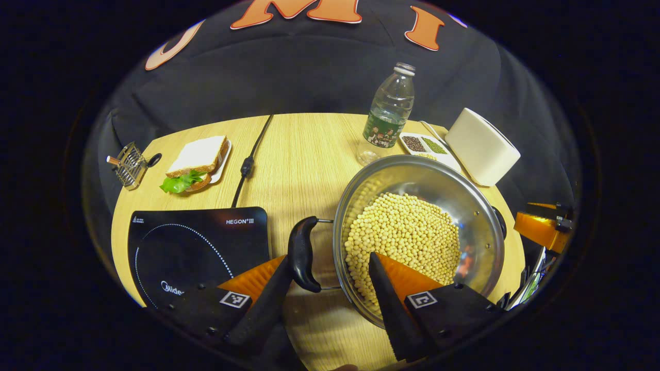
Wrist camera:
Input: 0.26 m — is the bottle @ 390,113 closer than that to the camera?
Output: Yep.
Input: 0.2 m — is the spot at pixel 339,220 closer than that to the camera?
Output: Yep.
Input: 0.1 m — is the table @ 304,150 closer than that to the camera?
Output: Nope.
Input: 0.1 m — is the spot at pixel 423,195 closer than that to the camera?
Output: Nope.
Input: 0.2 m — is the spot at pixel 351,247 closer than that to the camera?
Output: Yep.
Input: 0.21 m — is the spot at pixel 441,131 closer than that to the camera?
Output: Nope.
